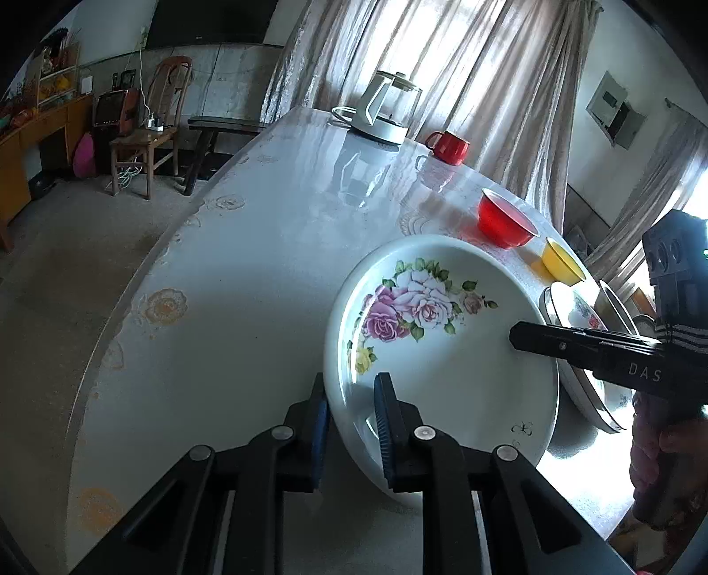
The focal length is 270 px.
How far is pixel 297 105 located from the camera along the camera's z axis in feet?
4.60

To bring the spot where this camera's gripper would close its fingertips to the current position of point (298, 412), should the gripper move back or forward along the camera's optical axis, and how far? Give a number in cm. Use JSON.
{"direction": "back", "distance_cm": 4.0}

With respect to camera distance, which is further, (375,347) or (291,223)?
(291,223)

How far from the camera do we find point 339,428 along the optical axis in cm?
9.6

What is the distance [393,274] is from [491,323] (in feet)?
0.27

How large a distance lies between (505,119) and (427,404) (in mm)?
2030

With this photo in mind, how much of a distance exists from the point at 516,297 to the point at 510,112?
6.454 ft

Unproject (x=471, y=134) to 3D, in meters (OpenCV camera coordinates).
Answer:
(0.832, -1.215, 1.476)

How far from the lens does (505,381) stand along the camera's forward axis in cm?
15.9

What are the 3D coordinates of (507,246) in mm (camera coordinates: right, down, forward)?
(240, -96, 362)

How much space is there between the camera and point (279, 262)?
18.4cm

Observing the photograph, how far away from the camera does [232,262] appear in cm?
16.9

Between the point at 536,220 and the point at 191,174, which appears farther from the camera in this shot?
the point at 191,174

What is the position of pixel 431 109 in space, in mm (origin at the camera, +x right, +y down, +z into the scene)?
(534, -1338, 1406)

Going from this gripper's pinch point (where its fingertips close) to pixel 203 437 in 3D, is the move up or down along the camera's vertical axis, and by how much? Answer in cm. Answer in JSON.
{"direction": "down", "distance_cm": 2.3}

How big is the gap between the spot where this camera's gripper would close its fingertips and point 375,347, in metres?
0.02

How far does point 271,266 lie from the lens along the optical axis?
179 millimetres

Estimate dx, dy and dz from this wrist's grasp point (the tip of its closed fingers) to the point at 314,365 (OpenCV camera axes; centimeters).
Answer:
(-2.0, -0.4, 1.3)

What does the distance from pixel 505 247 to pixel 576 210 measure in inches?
108.59

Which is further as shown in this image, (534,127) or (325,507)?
(534,127)

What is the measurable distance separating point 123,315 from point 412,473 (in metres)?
0.16

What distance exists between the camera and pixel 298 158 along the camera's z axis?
321 mm

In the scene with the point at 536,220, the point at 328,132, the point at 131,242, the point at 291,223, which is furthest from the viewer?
the point at 131,242

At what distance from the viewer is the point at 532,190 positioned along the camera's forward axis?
1.52 meters

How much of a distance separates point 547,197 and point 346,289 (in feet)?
7.45

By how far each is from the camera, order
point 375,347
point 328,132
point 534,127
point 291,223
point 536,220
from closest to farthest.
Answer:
point 375,347 → point 291,223 → point 328,132 → point 536,220 → point 534,127

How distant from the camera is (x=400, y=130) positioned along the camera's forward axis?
20.26 inches
